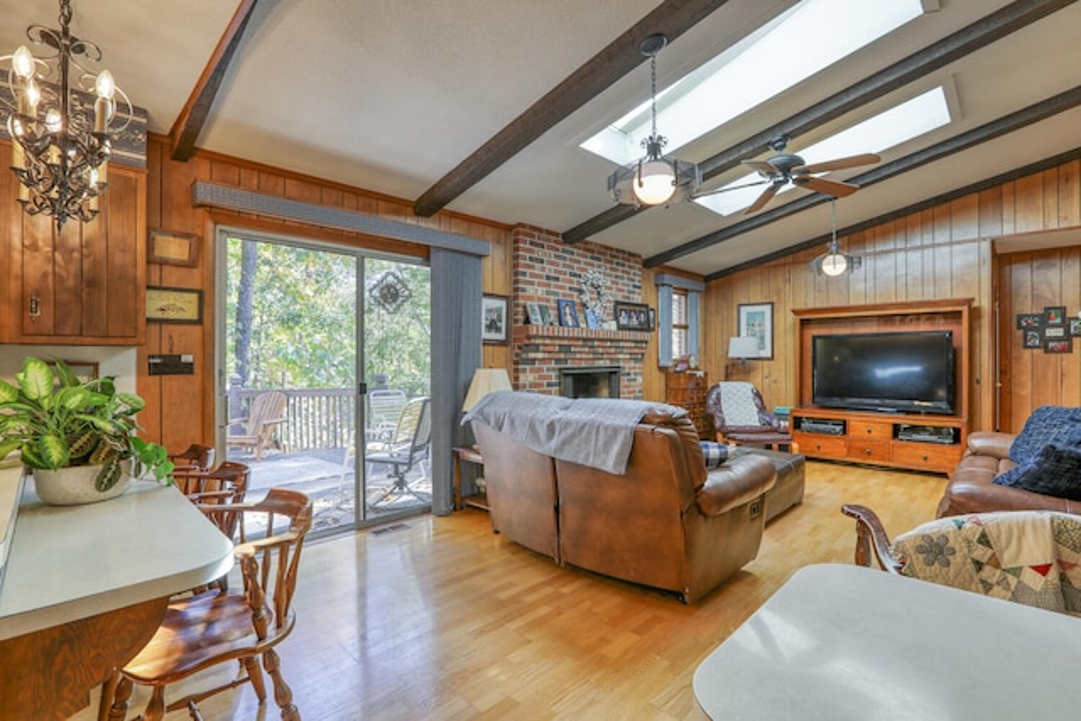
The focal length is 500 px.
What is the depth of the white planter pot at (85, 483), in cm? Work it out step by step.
Edge pixels: (34, 489), (131, 480)
Physical size ≈ 26.5 cm
Size in the image = sqrt((131 - 34)^2 + (489 - 480)^2) = 97 px
Depth = focal length * physical size / size in the image = 500 * 26.5 / 97 = 136.6 cm
